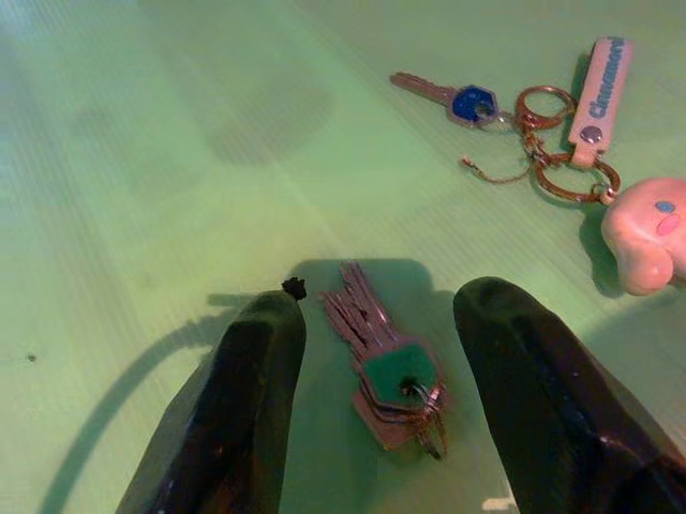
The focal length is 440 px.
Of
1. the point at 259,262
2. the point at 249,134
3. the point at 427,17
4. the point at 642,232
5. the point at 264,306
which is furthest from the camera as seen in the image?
the point at 427,17

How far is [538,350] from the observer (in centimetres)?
7.0

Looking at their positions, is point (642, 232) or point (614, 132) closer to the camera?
point (642, 232)

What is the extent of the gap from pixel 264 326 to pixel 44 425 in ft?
0.32

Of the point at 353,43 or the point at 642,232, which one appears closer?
the point at 642,232

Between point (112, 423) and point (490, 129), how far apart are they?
173 mm

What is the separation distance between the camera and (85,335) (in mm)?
144

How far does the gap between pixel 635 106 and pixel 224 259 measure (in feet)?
0.60

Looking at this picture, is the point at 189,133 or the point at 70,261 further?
the point at 189,133

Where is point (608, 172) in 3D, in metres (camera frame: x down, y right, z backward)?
(-0.032, 0.093, -0.155)

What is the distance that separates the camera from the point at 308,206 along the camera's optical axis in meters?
0.17

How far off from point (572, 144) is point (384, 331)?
104 mm

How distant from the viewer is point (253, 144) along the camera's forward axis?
0.18 m

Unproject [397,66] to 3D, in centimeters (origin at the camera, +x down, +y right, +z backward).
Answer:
(-9.1, 2.2, -20.3)

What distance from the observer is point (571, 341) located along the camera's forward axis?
2.83 inches

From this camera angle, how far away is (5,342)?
0.472 feet

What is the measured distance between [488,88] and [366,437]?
157mm

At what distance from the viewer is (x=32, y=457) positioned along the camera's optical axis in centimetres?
12.7

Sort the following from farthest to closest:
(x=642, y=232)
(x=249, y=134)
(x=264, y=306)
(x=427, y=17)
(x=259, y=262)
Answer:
1. (x=427, y=17)
2. (x=249, y=134)
3. (x=259, y=262)
4. (x=642, y=232)
5. (x=264, y=306)

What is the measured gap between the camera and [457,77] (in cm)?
19.8

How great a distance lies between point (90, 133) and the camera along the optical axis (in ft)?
0.62

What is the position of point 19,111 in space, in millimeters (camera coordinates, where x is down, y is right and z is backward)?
(-68, -150, -196)

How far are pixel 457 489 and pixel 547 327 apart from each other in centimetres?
6.4
